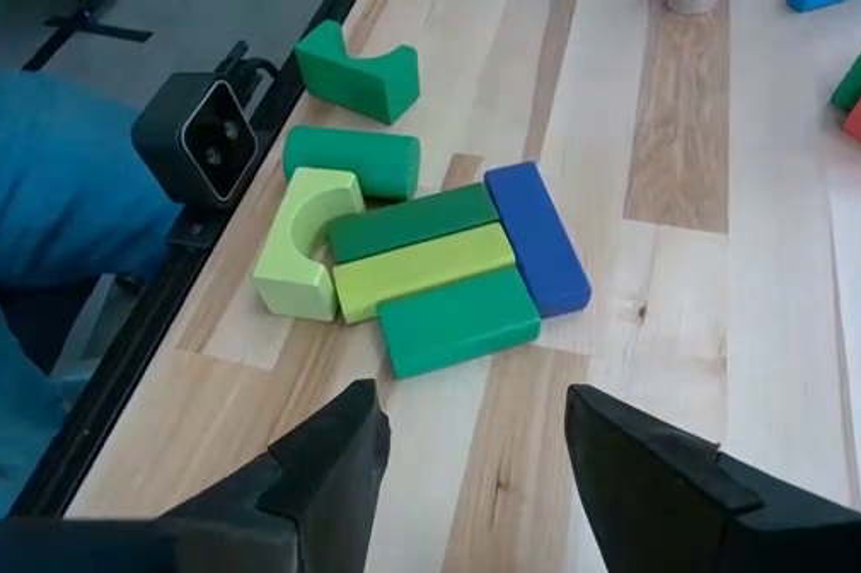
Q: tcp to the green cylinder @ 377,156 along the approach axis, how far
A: That'd be 165 mm.
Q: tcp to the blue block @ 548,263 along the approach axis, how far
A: That'd be 125 mm.
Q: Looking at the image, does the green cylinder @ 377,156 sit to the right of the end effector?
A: No.
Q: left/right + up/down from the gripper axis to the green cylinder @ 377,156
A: You'd move 33 mm to the left and 33 mm up.
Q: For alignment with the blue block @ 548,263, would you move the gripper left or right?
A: Confirmed: right.
